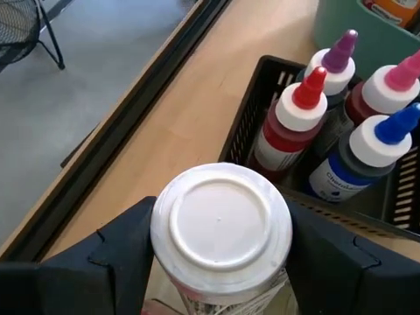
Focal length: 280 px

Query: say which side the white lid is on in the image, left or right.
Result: right
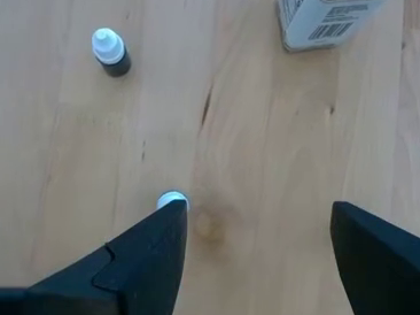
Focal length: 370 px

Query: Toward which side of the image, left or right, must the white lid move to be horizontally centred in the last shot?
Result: right
